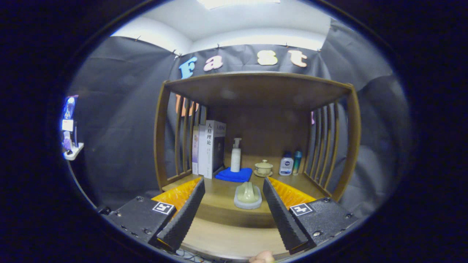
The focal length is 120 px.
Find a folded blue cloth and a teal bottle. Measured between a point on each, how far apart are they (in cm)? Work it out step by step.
Folded blue cloth: at (234, 174), depth ~ 46.3 cm
Teal bottle: at (297, 161), depth ~ 49.3 cm
Gap in the image plane ~ 30.2 cm
Depth gap = 49.3 - 46.3 = 3.0 cm
Total distance = sqrt(gap in the image plane**2 + depth gap**2) = sqrt(30.2**2 + 3.0**2) = 30.3 cm
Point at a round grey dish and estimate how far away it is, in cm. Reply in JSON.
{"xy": [248, 205], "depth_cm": 23.8}
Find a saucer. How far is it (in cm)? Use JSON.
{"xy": [264, 174], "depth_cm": 47.4}
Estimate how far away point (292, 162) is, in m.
0.49
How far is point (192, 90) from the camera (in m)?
0.35
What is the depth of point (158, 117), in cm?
28.4
